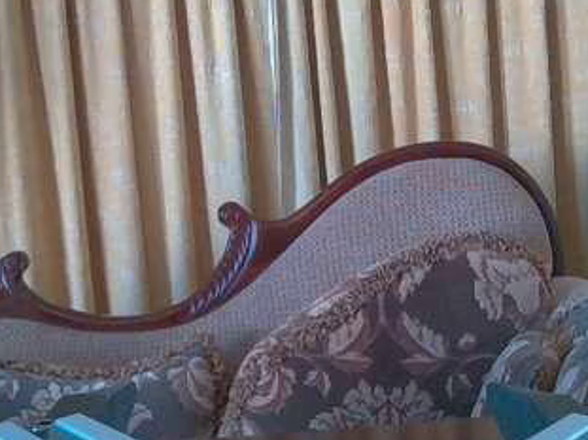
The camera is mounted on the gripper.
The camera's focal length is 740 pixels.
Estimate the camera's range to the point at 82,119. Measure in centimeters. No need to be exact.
The point at 82,119 appears at a camera distance of 237 centimeters.
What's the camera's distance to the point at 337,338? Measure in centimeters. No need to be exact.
The z-distance from the camera to the point at 337,338 is 160 centimeters.
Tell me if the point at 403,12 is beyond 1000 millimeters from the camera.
Yes.
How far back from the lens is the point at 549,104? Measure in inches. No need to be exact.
The camera sees the point at 549,104 at a depth of 96 inches.
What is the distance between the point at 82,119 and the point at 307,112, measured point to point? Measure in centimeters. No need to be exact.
Going straight from the point at 82,119 to the point at 307,112 covers 72 centimeters.
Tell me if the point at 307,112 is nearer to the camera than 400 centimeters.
Yes.
